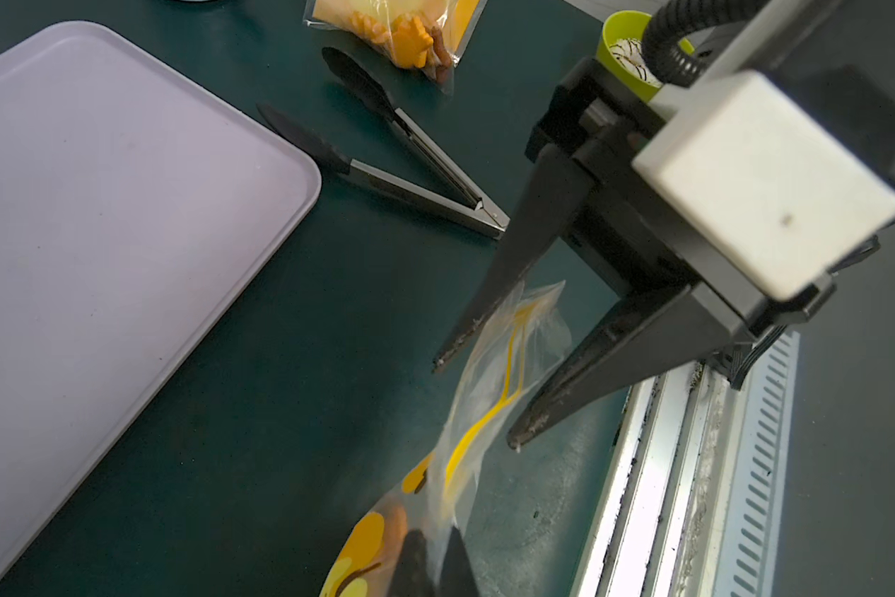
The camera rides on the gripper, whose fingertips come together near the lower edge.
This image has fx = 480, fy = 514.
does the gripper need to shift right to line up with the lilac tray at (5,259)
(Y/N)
N

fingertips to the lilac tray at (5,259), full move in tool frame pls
left 28.6 centimetres, down 3.9 centimetres, forward 23.5 centimetres

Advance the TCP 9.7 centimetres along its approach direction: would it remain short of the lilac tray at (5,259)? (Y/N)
Y

